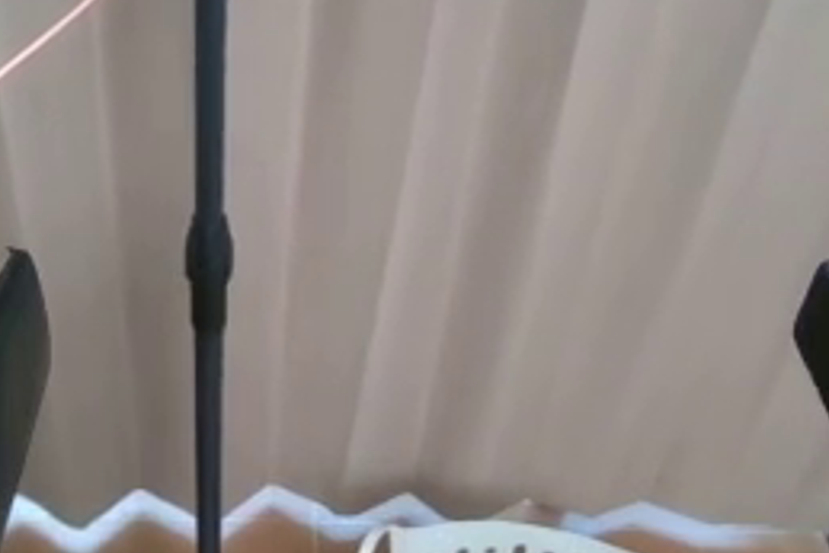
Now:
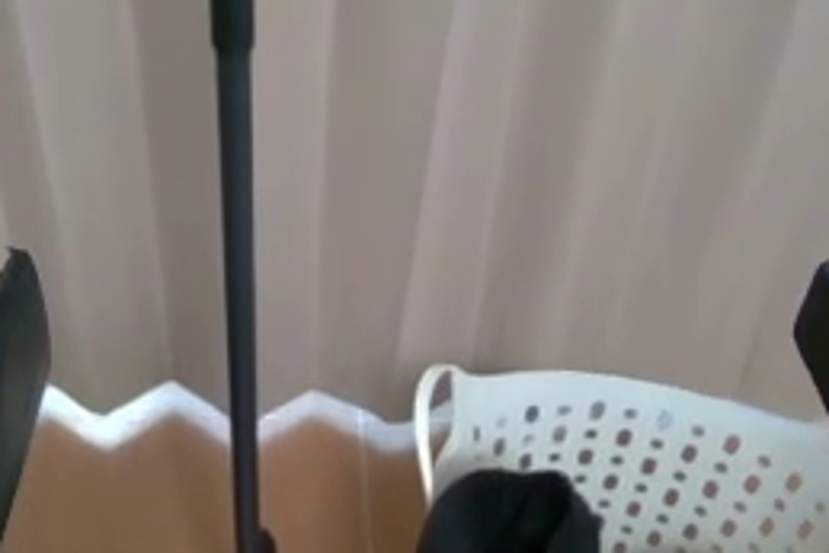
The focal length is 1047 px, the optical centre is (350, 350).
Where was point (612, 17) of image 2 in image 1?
[540, 210]
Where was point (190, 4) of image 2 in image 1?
[167, 189]
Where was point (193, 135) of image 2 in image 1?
[166, 292]
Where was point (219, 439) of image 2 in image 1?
[184, 540]
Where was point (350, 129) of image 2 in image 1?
[307, 287]
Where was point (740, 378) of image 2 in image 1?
[656, 485]
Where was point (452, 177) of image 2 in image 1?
[398, 329]
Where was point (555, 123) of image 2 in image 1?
[489, 288]
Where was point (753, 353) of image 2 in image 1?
[669, 462]
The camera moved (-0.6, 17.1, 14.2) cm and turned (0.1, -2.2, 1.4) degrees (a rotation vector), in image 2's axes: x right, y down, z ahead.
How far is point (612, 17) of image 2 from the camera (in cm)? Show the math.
In image 1: (540, 210)
Lens distortion: small
Corrected for the turn = (540, 210) rotated by (-0.1, 2.2, -1.4) degrees = (578, 206)
Parallax in y = 206 - 17 = 189 px
Pixels from centre = 206 - 350 = -144 px
Depth = (focal length * move down - pixels from centre * move ahead) / parallax = (1047 * 17.1 - (-144) * 14.2) / 189 = (17903.7 - (-2044.8)) / 189 = 19948.5 / 189 = 105.5 cm
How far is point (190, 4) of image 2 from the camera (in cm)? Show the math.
In image 1: (167, 189)
Lens distortion: small
Corrected for the turn = (167, 189) rotated by (-0.1, 2.2, -1.4) degrees = (204, 196)
Parallax in y = 196 - 4 = 192 px
Pixels from centre = 196 - 350 = -154 px
Depth = (focal length * move down - pixels from centre * move ahead) / parallax = (1047 * 17.1 - (-154) * 14.2) / 192 = (17903.7 - (-2186.8)) / 192 = 20090.5 / 192 = 104.6 cm
